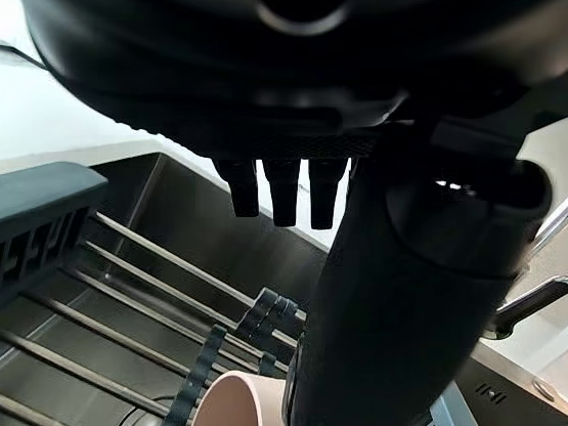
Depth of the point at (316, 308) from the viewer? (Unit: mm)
about 97 millimeters

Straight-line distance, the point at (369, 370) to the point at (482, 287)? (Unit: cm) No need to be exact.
about 4 centimeters

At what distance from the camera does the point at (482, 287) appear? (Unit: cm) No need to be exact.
about 7 centimeters

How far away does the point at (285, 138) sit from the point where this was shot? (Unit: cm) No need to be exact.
about 7 centimeters

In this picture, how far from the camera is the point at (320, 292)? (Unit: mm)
about 94 millimeters

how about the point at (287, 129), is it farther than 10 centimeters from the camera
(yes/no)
no

